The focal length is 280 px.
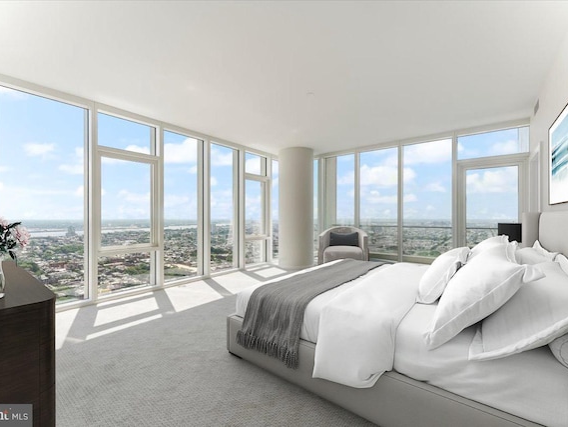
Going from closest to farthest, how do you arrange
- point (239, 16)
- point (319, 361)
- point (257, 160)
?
1. point (319, 361)
2. point (239, 16)
3. point (257, 160)

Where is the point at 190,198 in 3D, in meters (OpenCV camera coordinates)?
(-1.69, -0.27, 4.96)

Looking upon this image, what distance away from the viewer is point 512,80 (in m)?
3.19

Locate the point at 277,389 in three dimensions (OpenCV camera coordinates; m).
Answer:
(-0.05, 1.23, 1.94)

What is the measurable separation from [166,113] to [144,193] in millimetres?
1281

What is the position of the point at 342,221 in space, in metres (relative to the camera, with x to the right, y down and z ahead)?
(1.40, 0.19, 6.61)

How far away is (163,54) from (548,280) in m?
3.30

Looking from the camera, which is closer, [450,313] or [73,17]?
[450,313]

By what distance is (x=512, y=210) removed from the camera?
460cm

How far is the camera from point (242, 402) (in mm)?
1797

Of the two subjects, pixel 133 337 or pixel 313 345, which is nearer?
pixel 313 345

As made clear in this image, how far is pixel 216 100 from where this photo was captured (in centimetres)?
366

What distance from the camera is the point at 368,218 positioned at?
6195 mm

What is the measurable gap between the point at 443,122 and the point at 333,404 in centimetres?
459

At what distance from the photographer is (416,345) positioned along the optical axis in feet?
4.75

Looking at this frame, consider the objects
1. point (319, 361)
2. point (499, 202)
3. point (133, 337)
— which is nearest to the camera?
point (319, 361)

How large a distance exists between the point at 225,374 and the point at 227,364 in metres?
0.14

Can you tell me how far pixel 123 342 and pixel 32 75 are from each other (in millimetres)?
3035

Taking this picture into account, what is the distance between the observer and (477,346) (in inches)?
51.1

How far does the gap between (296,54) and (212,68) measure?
906 mm

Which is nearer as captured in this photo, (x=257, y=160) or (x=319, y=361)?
(x=319, y=361)

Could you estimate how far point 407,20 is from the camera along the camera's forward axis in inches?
86.3

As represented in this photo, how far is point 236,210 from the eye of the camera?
5896mm
